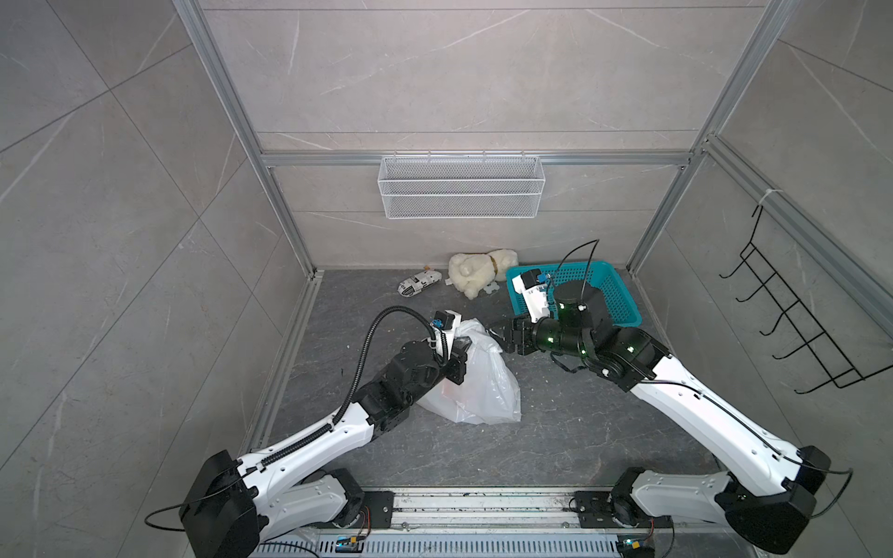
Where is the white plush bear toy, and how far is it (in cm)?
(469, 273), 106.5 cm
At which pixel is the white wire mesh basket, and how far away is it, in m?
(476, 192), 0.957 m
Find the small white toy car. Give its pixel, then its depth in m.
(412, 285), 1.130 m
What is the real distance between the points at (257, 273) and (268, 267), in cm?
5.3
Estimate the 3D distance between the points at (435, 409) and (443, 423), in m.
0.050
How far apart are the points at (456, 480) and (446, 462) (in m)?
0.044
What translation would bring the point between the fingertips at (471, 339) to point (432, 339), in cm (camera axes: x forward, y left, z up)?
-11.7, 7.9, 1.5
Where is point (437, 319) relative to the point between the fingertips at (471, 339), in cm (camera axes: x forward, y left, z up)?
-11.8, 7.0, 5.2
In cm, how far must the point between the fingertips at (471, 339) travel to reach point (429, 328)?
15.7
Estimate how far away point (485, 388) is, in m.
0.798
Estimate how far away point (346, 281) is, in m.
1.208
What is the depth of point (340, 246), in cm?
120.4
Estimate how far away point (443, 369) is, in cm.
65.2
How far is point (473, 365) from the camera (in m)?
0.766
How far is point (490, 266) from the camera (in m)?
1.124
